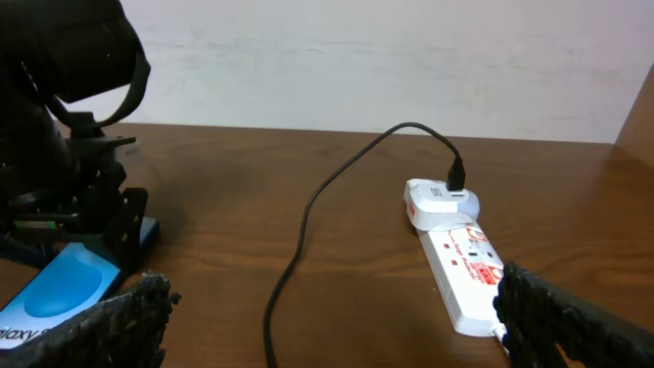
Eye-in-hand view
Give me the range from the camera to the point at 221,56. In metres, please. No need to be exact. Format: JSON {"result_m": 0.55}
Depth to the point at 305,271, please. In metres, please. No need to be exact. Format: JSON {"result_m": 0.32}
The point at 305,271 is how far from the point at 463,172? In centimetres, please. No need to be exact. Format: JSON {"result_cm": 19}
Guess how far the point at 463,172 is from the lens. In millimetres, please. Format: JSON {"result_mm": 335}
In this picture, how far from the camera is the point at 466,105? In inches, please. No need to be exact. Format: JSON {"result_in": 23}
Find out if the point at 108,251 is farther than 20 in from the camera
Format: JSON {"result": false}
